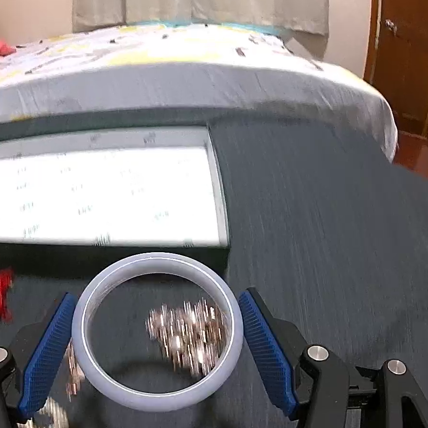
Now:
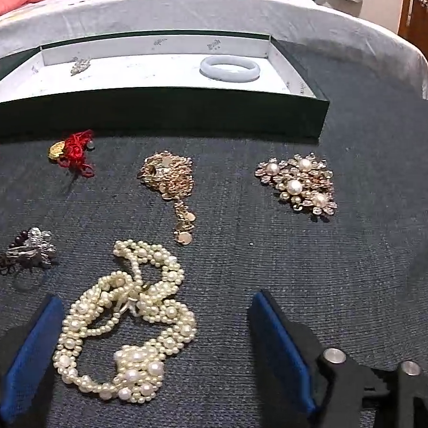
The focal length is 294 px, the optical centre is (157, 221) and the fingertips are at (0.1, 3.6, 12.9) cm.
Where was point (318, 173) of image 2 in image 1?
[204, 328]
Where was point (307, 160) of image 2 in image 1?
[194, 312]
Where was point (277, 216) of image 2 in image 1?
[156, 376]
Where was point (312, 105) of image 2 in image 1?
[213, 253]
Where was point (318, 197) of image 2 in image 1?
[198, 354]
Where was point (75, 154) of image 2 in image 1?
out of view
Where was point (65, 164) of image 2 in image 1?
out of view
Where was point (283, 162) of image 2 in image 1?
[171, 312]
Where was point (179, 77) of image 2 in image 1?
[104, 189]
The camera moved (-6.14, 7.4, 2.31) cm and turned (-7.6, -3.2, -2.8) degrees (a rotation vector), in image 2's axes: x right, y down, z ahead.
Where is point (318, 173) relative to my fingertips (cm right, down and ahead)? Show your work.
Same point in image 1: (204, 328)
Lens distortion: too large to triangulate
Estimated depth ≈ 15.9 cm
Right of the camera ≈ 9.9 cm
Down from the camera ≈ -3.0 cm
Offset = (right, down, depth) - fingertips = (9.9, -3.0, 15.9) - (0.1, 3.6, 12.9) = (9.8, -6.6, 3.0) cm
Would the fingertips close on that exact spot? no
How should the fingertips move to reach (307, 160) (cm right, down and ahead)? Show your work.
Same point in image 1: (194, 312)
Lens distortion: too large to triangulate
Estimated depth ≈ 16.1 cm
Right of the camera ≈ 9.2 cm
Down from the camera ≈ -3.8 cm
Offset = (right, down, depth) - fingertips = (9.2, -3.8, 16.1) - (0.1, 3.6, 12.9) = (9.1, -7.4, 3.2) cm
Would the fingertips close on that exact spot? no
